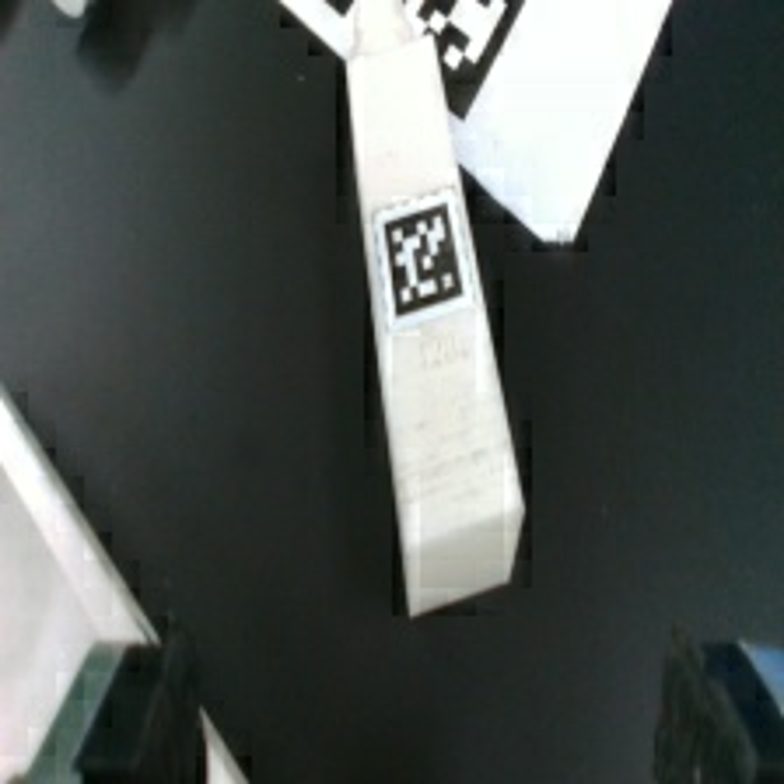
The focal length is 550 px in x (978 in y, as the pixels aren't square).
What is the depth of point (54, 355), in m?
0.192
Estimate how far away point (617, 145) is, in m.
0.209
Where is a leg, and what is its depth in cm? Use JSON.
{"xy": [439, 334], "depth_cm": 15.4}
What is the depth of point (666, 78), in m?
0.218
